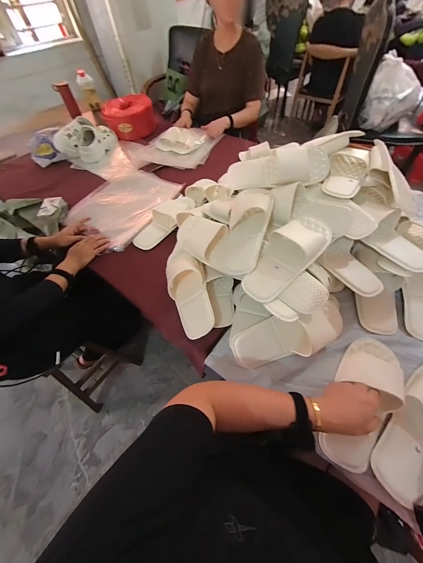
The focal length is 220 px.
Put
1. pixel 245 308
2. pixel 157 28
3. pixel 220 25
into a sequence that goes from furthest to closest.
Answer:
1. pixel 157 28
2. pixel 220 25
3. pixel 245 308

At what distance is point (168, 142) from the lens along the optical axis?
1.08 m

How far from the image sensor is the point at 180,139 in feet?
3.52

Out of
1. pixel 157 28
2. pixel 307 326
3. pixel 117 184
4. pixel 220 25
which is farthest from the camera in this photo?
pixel 157 28

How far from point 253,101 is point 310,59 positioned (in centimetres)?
148.1

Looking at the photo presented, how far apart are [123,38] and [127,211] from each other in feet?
6.15

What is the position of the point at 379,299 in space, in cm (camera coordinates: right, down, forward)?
(44.6, 4.7, 57.8)

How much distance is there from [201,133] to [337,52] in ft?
5.61

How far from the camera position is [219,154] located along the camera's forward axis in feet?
3.36

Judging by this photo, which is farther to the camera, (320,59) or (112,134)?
(320,59)

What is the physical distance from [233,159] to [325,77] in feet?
6.21

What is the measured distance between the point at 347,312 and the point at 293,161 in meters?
0.43

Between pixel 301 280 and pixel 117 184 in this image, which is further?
pixel 117 184

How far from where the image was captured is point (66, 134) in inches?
40.84

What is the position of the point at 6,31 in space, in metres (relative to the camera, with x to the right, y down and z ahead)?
(-1.495, -1.819, 1.584)

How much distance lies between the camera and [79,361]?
3.167ft

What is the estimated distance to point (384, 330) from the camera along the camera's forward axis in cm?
53.8

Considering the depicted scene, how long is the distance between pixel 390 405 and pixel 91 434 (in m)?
1.17

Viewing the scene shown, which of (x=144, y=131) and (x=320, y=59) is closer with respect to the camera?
(x=144, y=131)

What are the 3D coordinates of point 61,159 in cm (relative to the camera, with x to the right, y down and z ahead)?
(-75.3, -61.2, 109.0)

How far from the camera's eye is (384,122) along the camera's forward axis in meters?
1.51

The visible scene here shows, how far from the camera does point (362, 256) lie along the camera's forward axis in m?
0.59

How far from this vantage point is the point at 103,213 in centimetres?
81.5
